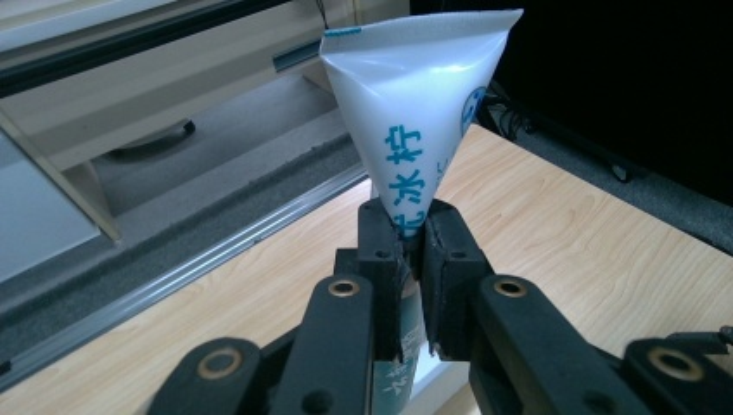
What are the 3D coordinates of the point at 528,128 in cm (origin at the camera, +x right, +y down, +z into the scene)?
(70.1, -34.3, 162.5)

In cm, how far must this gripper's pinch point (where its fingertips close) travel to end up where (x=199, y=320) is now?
40.4

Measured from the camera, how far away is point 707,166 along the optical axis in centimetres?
108.1

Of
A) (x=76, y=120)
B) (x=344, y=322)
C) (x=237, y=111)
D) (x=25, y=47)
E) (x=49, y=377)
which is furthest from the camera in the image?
(x=237, y=111)

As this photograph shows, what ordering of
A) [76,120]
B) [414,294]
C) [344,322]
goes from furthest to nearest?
1. [76,120]
2. [414,294]
3. [344,322]

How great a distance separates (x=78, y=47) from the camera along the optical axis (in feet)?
2.568

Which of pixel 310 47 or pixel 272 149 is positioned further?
pixel 272 149

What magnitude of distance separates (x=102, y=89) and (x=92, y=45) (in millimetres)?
370

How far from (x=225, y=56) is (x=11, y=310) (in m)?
1.064

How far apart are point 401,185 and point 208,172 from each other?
1.650m

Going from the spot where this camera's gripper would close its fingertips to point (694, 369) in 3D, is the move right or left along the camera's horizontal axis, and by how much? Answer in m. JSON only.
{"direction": "right", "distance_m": 0.038}

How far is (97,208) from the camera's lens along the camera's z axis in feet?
4.288

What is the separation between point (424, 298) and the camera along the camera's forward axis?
3.66 inches

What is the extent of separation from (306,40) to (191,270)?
940 mm

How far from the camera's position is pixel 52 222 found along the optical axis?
119.4cm

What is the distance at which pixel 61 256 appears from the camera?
129.1 centimetres

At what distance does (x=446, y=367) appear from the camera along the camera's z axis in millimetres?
280

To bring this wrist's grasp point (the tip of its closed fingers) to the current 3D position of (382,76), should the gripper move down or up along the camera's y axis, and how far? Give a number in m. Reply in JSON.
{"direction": "up", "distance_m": 0.034}

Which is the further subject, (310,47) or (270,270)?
(310,47)

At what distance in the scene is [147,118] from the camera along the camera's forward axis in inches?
48.29

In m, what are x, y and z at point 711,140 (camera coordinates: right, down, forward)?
(0.960, -0.187, 1.038)

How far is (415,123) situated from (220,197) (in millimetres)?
1505

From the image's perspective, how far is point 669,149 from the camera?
113.9cm

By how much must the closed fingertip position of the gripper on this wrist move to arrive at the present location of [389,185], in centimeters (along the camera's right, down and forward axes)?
(-0.4, -1.3, -2.5)

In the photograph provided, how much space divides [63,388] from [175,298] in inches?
5.32

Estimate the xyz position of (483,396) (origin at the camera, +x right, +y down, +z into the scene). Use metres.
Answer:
(0.022, 0.036, 0.072)
